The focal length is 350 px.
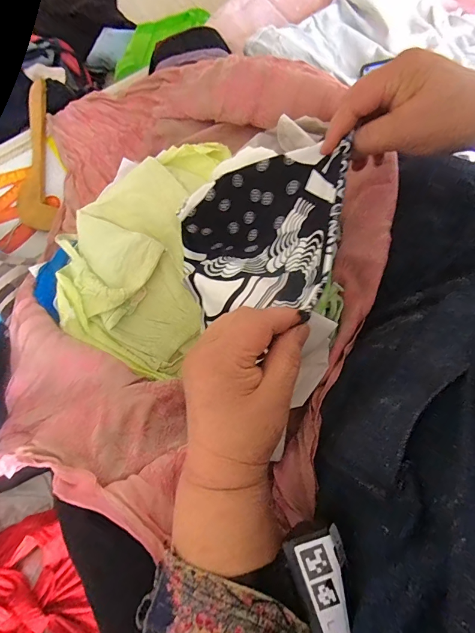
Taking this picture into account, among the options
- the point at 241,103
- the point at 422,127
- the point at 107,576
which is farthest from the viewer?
the point at 241,103

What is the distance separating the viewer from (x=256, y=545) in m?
0.20

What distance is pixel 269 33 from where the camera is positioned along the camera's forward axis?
0.54 m

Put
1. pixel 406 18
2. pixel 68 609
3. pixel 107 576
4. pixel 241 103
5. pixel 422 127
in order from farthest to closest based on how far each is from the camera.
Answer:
pixel 406 18 → pixel 241 103 → pixel 68 609 → pixel 107 576 → pixel 422 127

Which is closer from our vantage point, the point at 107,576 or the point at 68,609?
the point at 107,576

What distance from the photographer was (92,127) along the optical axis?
57.2 cm

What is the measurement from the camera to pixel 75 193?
0.54 m

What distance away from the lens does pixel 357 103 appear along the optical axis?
0.28 m

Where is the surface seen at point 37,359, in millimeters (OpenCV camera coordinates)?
(-206, 45, 359)

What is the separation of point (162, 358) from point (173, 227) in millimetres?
159

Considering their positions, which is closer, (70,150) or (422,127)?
(422,127)

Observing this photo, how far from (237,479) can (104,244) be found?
315mm

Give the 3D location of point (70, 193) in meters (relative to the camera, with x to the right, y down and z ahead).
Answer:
(-0.259, -0.190, 0.540)

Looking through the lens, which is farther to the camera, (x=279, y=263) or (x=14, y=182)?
(x=14, y=182)

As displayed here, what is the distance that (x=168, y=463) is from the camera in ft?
0.92

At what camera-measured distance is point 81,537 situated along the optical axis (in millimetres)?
319

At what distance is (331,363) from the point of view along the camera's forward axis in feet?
1.09

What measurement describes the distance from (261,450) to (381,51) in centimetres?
60.3

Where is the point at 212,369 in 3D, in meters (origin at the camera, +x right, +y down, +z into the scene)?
(-0.016, 0.033, 0.216)

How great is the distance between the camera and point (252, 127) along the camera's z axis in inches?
17.41

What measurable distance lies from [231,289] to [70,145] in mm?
437

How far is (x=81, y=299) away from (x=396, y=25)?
606 mm

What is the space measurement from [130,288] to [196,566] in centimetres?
27.7
